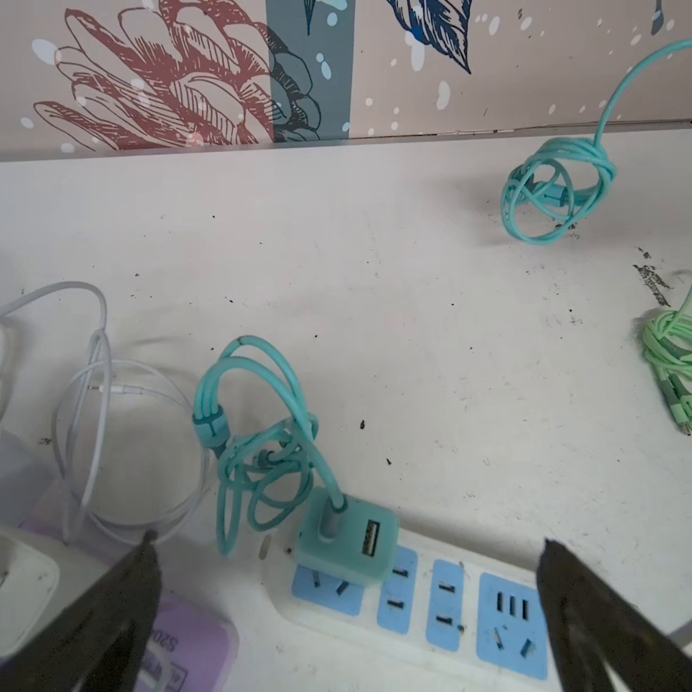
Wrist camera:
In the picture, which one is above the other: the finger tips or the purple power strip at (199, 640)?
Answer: the finger tips
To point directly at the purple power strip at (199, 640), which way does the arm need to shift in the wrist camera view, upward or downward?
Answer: down
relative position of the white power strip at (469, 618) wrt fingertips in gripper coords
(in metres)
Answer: 0.059 m to the right; 0.109 m down; 0.047 m forward
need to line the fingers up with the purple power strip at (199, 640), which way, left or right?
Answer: left
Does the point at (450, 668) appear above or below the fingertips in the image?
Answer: below
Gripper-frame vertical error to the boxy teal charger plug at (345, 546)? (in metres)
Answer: 0.051 m down
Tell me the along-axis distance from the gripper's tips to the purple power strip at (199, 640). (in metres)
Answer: 0.033 m
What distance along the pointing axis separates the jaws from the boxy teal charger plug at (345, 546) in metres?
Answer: 0.041 m
